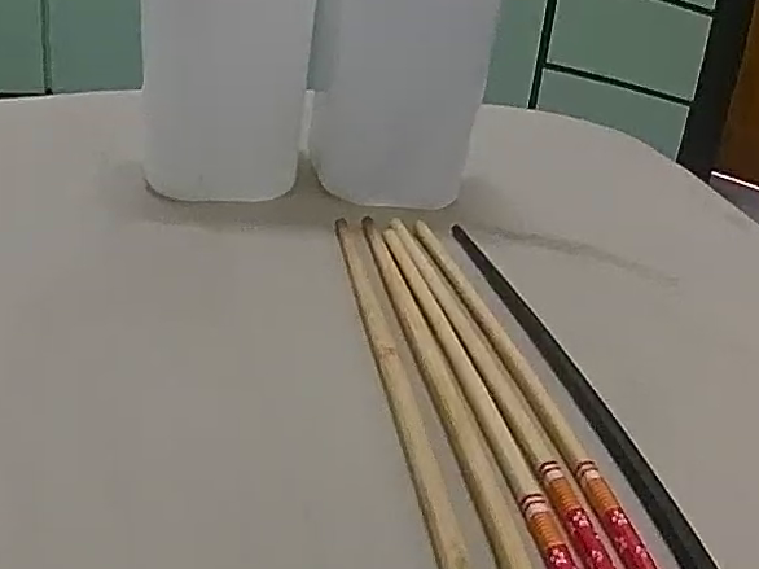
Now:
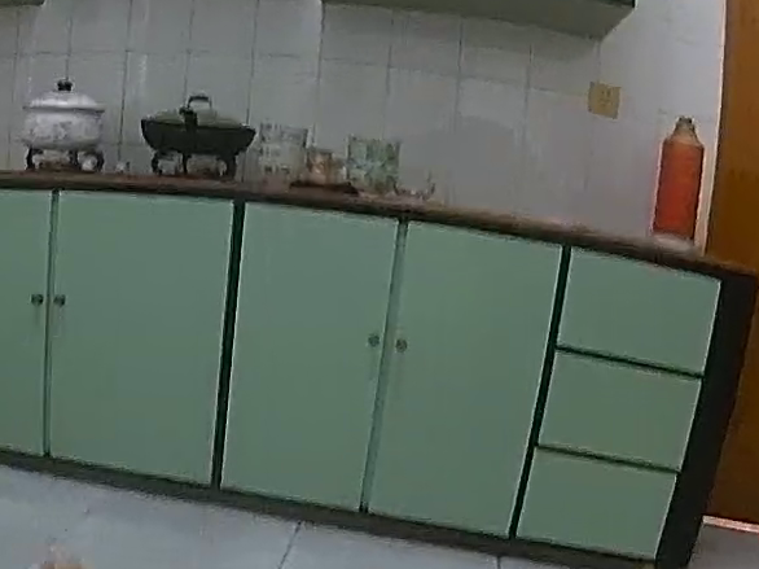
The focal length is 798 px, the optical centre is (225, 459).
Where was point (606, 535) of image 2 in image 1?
hidden
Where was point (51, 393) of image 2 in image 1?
[49, 32]
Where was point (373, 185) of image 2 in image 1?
out of view
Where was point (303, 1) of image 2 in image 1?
out of view
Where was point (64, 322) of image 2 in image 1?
out of view
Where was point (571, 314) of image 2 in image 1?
out of view
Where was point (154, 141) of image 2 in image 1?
out of view
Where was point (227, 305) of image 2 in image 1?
out of view
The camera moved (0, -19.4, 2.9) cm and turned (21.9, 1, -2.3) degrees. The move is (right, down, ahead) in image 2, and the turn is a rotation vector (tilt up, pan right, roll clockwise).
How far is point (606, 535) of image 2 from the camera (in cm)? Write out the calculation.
Same point in image 1: hidden, so can't triangulate
Depth ≈ 175.8 cm
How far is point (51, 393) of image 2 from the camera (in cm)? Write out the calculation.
Same point in image 1: (49, 32)
Lens distortion: too large to triangulate
Depth ≈ 204.9 cm
